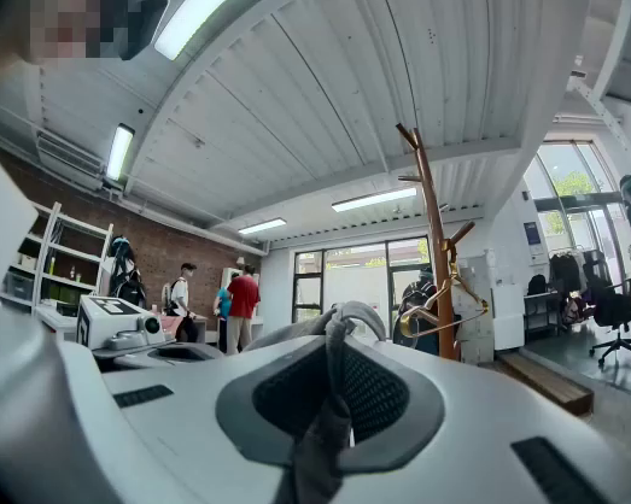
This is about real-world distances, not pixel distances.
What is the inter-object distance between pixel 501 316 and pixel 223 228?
6.00 metres

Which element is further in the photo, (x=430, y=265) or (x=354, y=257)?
(x=354, y=257)

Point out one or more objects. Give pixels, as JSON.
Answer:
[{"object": "gold hanger", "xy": [439, 316]}, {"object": "brown pole", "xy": [433, 241]}]

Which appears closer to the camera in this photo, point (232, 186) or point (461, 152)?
point (461, 152)

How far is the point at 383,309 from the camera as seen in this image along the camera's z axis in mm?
3595

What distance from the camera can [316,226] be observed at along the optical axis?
13.924ft

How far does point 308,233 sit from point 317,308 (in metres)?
1.93

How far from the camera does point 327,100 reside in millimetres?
1393

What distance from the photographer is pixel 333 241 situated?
447.2cm

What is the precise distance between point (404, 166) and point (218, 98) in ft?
7.01

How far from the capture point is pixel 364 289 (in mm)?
3918

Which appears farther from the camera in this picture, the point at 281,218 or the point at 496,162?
the point at 281,218

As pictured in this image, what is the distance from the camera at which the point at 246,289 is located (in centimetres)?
288.1

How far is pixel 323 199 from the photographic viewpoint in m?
3.14

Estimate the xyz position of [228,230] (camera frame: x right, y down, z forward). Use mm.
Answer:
(-2248, -531, 4537)

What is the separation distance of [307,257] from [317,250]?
382 mm

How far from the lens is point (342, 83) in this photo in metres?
1.21

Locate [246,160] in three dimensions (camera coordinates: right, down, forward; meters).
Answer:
(-0.943, -1.205, 2.245)
